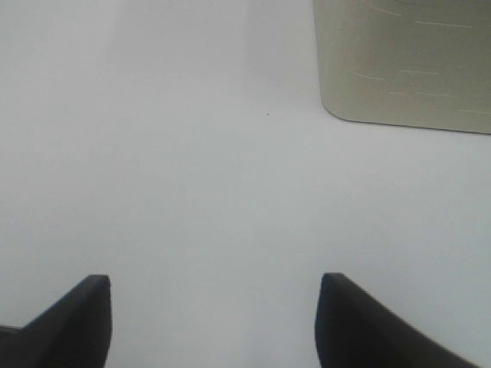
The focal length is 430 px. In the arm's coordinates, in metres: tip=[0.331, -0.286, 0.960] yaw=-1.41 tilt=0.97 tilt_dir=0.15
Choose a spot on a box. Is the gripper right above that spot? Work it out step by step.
Box: pixel (404, 60)
Going straight down, the gripper lands: below the picture
Gap right in the picture ≈ 0.174 m
Gap up in the picture ≈ 0.268 m
Picture right, in the arm's axes = (cos(yaw), sin(yaw)) = (cos(-1.41), sin(-1.41)) = (0.160, -0.987)
Picture up, in the arm's axes = (-sin(yaw), cos(yaw)) = (0.987, 0.160)
Move = gap right × picture right + gap up × picture up = 0.174 × (0.160, -0.987) + 0.268 × (0.987, 0.160) = (0.292, -0.129) m
Target = tip + move = (0.331, -0.286) + (0.292, -0.129) = (0.623, -0.415) m
Distance to move = √(0.292² + (-0.129)²) = 0.319 m
Lined up (within 0.02 m)? 0.319 ≥ 0.02, so no
